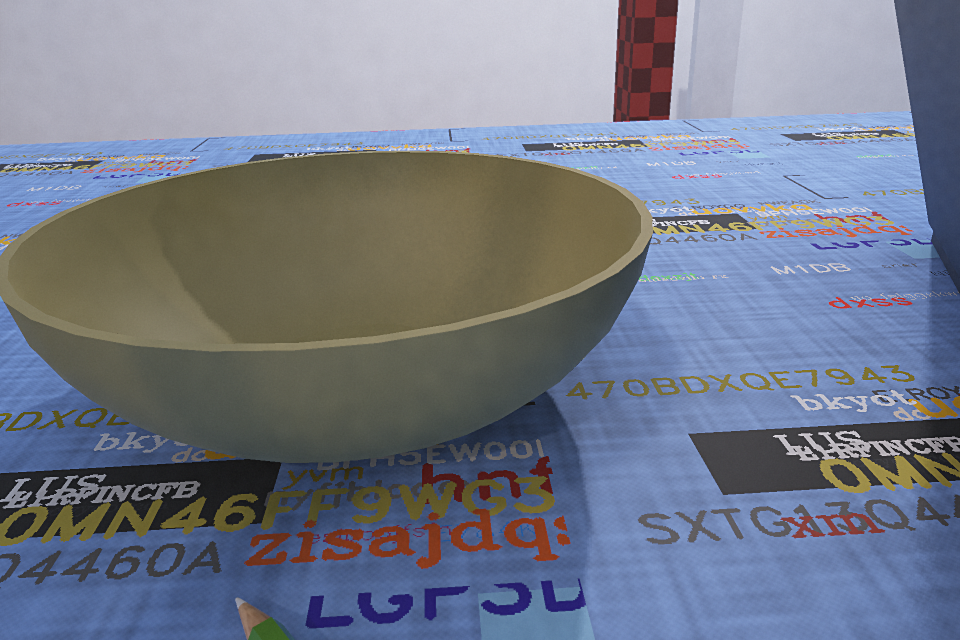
(1) Need the camera-distance difference: the spot at x=58, y=7 minus the bowl at pixel x=329, y=283. Reply in plain English.
Solution: By about 187.4 centimeters.
(2) Need the camera-distance difference: the spot at x=101, y=205 minus the spot at x=139, y=406. Reply in plain English.
Solution: By about 8.2 centimeters.
(3) Need the camera-distance difference: the spot at x=145, y=1 minus the spot at x=810, y=464. Reply in plain English.
Solution: By about 198.3 centimeters.
